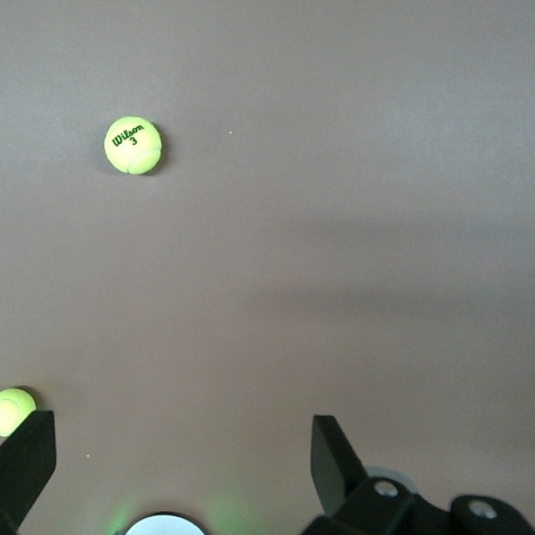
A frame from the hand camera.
### Is the tennis ball located at (132,145) small enough across to fit a 54 millimetres opening? Return a boolean.
False

